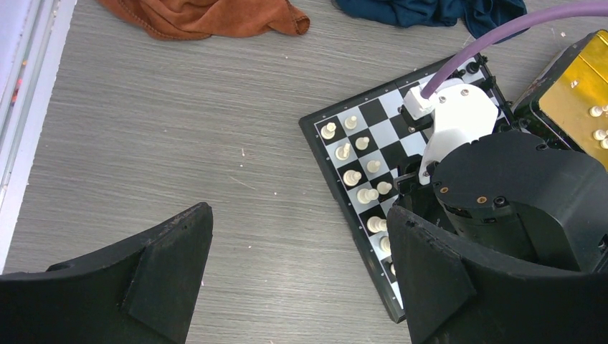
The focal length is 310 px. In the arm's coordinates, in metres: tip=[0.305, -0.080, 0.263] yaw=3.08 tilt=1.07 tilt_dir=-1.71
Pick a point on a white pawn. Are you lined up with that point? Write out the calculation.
White pawn: pixel (351, 177)
Spot straight below the gripper: (274, 226)
Offset right in the image ≈ 0.093 m
Offset up in the image ≈ 0.058 m
Image right, in the arm's axes = (cos(yaw), sin(yaw)) = (cos(3.08), sin(3.08)) = (-0.998, 0.062)
Image up, in the arm's axes = (-sin(yaw), cos(yaw)) = (-0.062, -0.998)
Move = offset right × image right + offset up × image up = 0.093 × (-0.998, 0.062) + 0.058 × (-0.062, -0.998) = (-0.096, -0.052) m
New position = tip + move = (0.305, -0.080) + (-0.096, -0.052) = (0.209, -0.132) m
Distance to move = √((-0.096)² + (-0.052)²) = 0.109 m
Lined up (within 0.02 m)? 0.109 ≥ 0.02, so no
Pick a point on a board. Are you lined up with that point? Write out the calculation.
Board: pixel (396, 143)
Spot straight below the gripper: (274, 226)
Offset right in the image ≈ 0.157 m
Offset up in the image ≈ 0.106 m
Image right, in the arm's axes = (cos(yaw), sin(yaw)) = (cos(3.08), sin(3.08)) = (-0.998, 0.062)
Image up, in the arm's axes = (-sin(yaw), cos(yaw)) = (-0.062, -0.998)
Move = offset right × image right + offset up × image up = 0.157 × (-0.998, 0.062) + 0.106 × (-0.062, -0.998) = (-0.163, -0.096) m
New position = tip + move = (0.305, -0.080) + (-0.163, -0.096) = (0.142, -0.176) m
Distance to move = √((-0.163)² + (-0.096)²) = 0.189 m
Lined up (within 0.02 m)? 0.189 ≥ 0.02, so no
